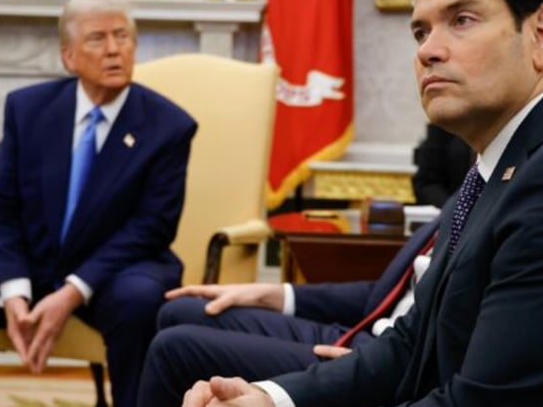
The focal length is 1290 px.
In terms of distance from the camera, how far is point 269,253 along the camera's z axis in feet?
19.6

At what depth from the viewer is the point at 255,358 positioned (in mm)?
2462

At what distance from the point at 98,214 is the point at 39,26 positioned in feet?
7.97

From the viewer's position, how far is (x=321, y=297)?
9.61ft

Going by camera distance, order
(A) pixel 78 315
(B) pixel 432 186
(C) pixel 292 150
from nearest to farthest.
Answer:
(A) pixel 78 315 → (B) pixel 432 186 → (C) pixel 292 150

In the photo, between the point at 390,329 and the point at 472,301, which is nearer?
the point at 472,301

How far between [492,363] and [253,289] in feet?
4.66

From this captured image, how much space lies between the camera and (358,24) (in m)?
5.91

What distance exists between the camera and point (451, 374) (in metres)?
1.65

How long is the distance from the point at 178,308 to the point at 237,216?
1149 millimetres

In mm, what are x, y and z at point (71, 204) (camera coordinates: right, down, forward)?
(-568, 3, 3658)

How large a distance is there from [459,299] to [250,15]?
4.16 meters

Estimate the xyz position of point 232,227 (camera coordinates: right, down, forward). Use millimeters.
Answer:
(-117, 70, 3830)

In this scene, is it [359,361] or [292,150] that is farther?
[292,150]

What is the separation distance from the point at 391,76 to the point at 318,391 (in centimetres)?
415

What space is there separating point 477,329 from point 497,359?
0.17 ft

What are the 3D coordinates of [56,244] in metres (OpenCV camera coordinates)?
(-0.60, 0.12, 3.61)

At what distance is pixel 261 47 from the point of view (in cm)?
574

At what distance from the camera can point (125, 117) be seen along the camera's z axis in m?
3.69

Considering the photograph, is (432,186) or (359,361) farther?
(432,186)

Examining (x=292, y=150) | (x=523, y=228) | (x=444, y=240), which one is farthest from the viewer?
(x=292, y=150)

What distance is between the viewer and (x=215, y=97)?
13.5ft

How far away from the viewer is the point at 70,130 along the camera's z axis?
3.69 m
